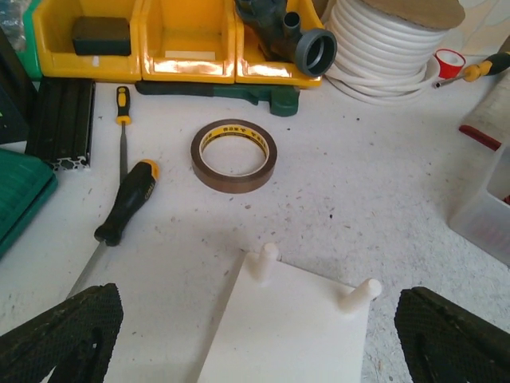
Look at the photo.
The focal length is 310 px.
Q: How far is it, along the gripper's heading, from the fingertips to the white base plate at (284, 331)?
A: roughly 11.5 cm
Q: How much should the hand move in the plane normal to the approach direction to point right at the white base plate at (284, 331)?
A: 1.8 cm right, then 14.5 cm down
